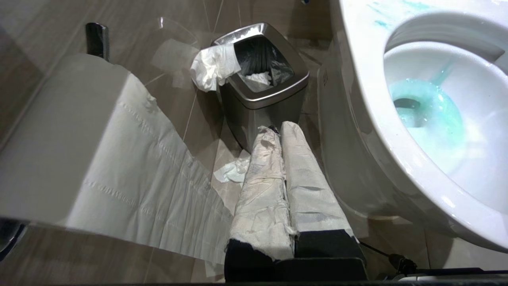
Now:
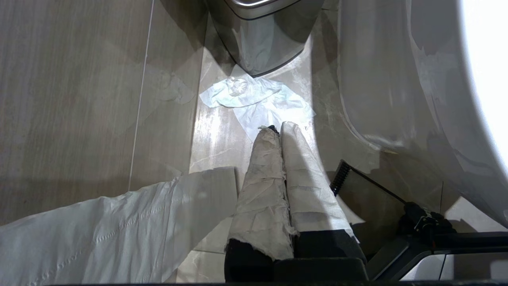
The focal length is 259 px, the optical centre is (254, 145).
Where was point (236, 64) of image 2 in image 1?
[243, 149]
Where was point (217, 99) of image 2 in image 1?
[227, 175]
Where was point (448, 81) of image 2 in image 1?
[366, 129]
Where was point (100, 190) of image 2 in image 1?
hidden
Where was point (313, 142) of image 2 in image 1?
hidden
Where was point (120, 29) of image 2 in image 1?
[176, 111]
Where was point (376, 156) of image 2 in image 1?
[362, 222]
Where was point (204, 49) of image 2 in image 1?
[219, 140]
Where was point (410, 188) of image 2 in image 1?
[398, 252]
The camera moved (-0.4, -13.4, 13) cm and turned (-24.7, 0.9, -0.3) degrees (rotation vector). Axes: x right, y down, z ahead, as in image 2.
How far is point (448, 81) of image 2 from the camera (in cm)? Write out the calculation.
In image 1: (366, 129)
Lens distortion: small
Without the rotation = (366, 129) rotated by (24.7, -0.9, 0.3) degrees = (376, 7)
Disparity in y = 7 - 81 = -74 px
Pixels from centre = 7 - 145 = -138 px
Depth = (focal length * move down - pixels from centre * move ahead) / disparity = (259 * (-13.4) - (-138) * 13) / (-74) = (-3470.6 - (-1794)) / (-74) = -1676.6 / (-74) = 22.7 cm
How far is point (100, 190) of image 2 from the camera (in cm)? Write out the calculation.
In image 1: hidden, so can't triangulate
Depth ≈ 29.3 cm
